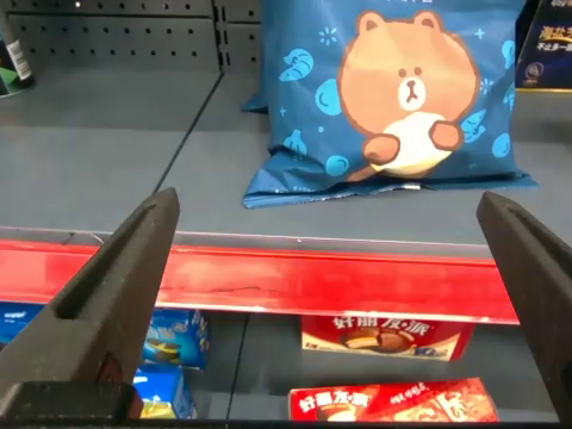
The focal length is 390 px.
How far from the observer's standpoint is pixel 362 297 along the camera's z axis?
23.0cm

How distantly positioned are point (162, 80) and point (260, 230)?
0.829ft

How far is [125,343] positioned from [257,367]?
0.50m

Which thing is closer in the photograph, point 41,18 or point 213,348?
point 41,18

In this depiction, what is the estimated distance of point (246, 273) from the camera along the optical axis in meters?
0.23

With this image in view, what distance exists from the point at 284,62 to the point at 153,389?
36.2 centimetres

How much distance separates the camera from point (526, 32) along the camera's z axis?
352mm

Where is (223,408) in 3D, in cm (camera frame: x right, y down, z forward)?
(-8.2, 25.5, 51.7)

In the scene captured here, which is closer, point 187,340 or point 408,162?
point 408,162

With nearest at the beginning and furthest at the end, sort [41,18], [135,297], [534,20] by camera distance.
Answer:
[135,297], [534,20], [41,18]

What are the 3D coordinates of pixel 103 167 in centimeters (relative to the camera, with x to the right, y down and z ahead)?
(-13.1, -3.4, 28.7)

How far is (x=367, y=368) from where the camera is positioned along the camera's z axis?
1.798ft

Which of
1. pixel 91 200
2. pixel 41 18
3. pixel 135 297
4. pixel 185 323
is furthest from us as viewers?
pixel 185 323

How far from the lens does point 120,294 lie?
3.30 inches

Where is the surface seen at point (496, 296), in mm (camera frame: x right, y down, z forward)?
(123, 48, 223)

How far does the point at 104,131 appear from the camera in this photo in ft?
1.07

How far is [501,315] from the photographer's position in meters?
0.23

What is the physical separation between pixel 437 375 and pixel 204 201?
45.6 centimetres

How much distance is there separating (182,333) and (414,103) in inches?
16.75

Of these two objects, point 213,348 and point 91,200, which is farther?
point 213,348

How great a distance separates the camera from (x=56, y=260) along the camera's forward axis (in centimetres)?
24.7

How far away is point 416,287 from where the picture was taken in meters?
0.23

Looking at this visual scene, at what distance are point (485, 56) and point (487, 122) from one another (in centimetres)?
3.7
